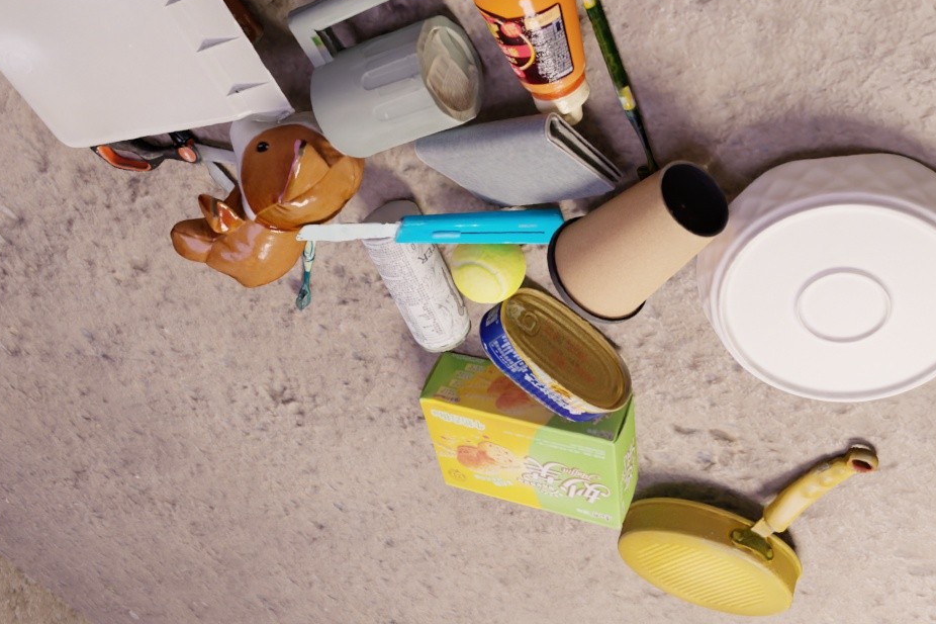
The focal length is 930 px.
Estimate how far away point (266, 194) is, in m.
0.71
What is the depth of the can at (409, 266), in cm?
85.8
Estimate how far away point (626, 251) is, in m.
0.65
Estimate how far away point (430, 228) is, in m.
0.75
